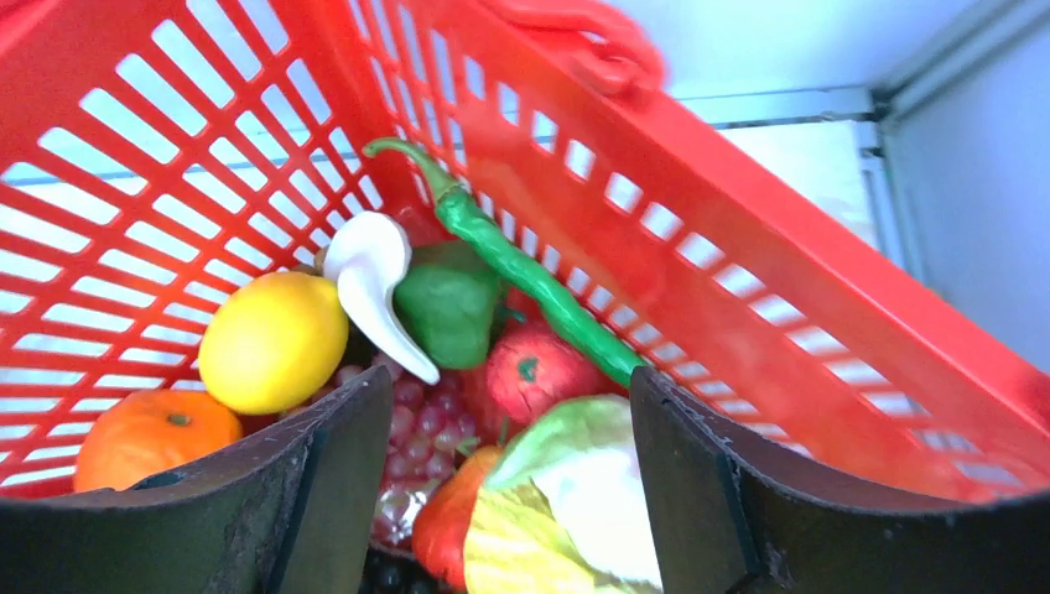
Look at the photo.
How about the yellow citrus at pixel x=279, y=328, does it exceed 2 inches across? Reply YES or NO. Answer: YES
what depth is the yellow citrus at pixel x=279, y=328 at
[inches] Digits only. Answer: 10.5
